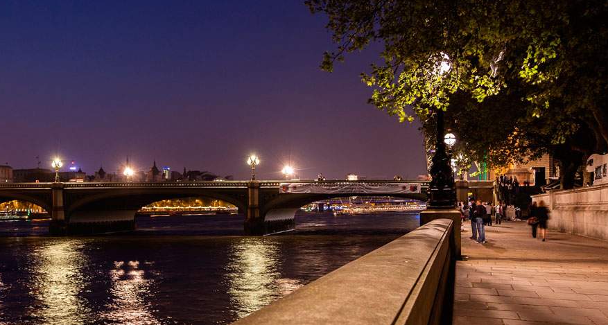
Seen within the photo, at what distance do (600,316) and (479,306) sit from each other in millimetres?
1493

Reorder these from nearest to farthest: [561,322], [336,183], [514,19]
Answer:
[561,322] < [514,19] < [336,183]

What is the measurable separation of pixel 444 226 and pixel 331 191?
52.7 meters

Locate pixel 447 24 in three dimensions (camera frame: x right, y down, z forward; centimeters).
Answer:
(305, -294, 1128)

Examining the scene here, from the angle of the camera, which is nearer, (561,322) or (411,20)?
(561,322)

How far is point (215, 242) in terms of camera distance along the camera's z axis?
5275cm

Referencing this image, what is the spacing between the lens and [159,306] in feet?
73.5

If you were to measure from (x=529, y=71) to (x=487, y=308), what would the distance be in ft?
17.9

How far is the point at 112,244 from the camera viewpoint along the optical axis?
5389 cm

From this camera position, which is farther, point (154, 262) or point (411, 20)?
point (154, 262)

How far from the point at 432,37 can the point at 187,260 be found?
31.0m

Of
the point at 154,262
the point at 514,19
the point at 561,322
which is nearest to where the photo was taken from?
the point at 561,322

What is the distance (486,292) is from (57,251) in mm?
44208

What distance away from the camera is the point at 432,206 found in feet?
45.5

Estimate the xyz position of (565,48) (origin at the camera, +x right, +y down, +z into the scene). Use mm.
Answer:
(6252, -2719, 12668)

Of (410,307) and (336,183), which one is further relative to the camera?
(336,183)

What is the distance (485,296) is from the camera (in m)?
8.24

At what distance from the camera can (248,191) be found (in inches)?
2478

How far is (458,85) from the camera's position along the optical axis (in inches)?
478

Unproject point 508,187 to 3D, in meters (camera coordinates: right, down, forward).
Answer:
(23.52, 2.87, 60.96)

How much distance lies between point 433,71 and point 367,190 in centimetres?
5163

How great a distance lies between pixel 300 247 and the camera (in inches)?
1819

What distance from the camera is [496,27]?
1025 centimetres
